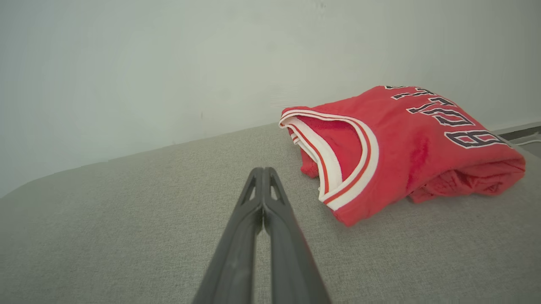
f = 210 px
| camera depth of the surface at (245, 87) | 22.3 in |
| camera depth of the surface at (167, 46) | 19.9 in |
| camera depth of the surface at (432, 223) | 7.3 in |
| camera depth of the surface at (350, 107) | 10.0 in |
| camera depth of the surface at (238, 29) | 19.5 in |
